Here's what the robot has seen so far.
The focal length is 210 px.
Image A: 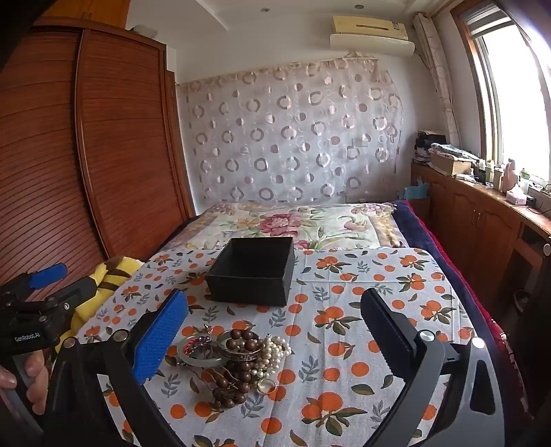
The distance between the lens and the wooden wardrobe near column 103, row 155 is 0.721 metres.
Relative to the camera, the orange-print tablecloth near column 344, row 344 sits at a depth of 0.236 metres.
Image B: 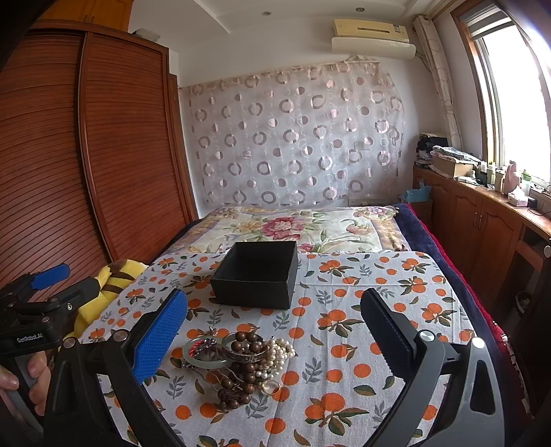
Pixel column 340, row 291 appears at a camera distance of 0.341 metres.
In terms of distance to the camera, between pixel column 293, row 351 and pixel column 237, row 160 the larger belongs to pixel column 237, row 160.
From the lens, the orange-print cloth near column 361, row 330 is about 0.257 metres away.
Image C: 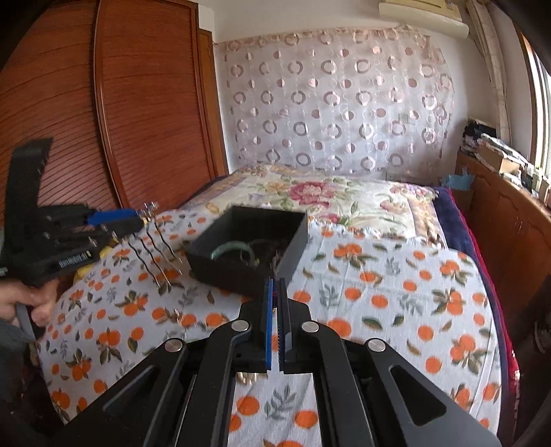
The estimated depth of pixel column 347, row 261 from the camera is 0.290 metres.
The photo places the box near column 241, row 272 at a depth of 0.226 metres.
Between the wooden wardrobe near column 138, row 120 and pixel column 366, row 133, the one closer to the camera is the wooden wardrobe near column 138, row 120.
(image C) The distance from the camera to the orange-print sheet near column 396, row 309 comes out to 0.208 metres.
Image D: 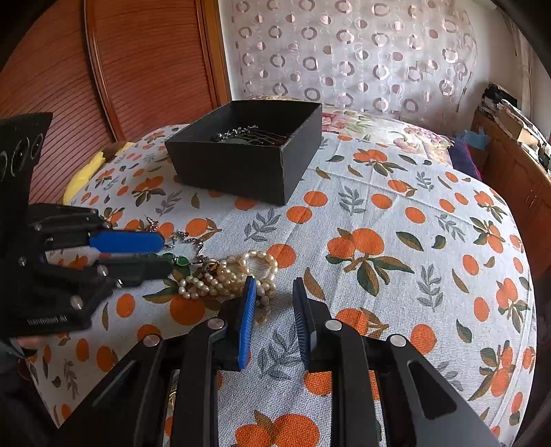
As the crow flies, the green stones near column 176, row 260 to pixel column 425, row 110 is 2.152 metres.
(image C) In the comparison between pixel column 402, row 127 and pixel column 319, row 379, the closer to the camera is pixel column 319, row 379.
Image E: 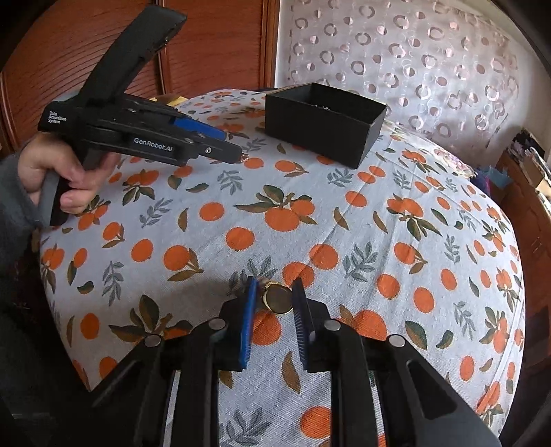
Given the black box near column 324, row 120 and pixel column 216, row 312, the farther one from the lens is the black box near column 324, row 120.
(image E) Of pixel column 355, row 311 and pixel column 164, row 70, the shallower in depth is pixel column 355, row 311.
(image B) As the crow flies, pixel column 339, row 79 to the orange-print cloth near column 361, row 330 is 2.212 metres.
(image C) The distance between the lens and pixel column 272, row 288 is 0.112 metres.
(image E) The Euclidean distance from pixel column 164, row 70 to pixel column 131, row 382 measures 1.027 metres.
